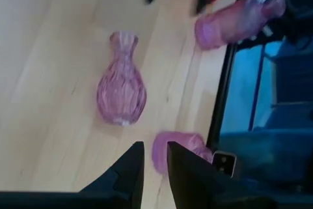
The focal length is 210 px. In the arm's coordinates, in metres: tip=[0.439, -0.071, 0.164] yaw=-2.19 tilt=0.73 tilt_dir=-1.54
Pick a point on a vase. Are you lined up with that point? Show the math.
Vase: pixel (121, 94)
Where the gripper would land if lowered vertically: (61, 137)
Offset right in the picture ≈ 0.057 m
Offset up in the picture ≈ 0.051 m
Picture right, in the arm's axes = (cos(yaw), sin(yaw)) = (cos(-2.19), sin(-2.19)) = (-0.580, -0.814)
Picture up, in the arm's axes = (-sin(yaw), cos(yaw)) = (0.814, -0.580)
Move = offset right * picture right + offset up * picture up = 0.057 * (-0.580, -0.814) + 0.051 * (0.814, -0.580) = (0.008, -0.076) m
New position = tip + move = (0.439, -0.071) + (0.008, -0.076) = (0.447, -0.147) m
Length of the move = sqrt(0.008^2 + (-0.076)^2) = 0.076 m
Lined up (within 0.02 m)? 0.076 >= 0.02, so no
